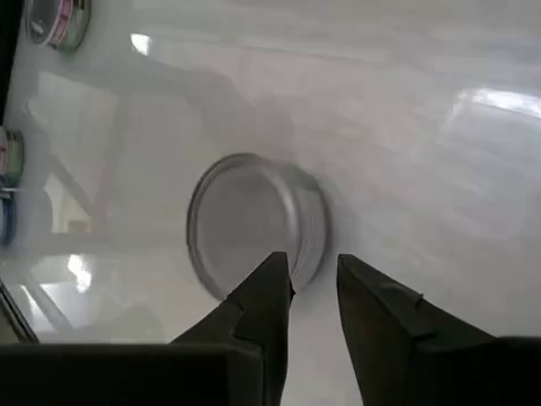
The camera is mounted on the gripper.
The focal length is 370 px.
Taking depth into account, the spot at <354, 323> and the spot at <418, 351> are 3.2 centimeters apart.
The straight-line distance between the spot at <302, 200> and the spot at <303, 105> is 6.8 centimeters.
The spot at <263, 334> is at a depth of 6.3 centimeters.
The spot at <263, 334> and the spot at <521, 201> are 14.5 centimeters apart.
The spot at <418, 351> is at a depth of 5.7 centimeters.
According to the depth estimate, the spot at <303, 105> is 22.6 centimeters from the camera.
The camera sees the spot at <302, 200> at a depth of 19.2 centimeters.
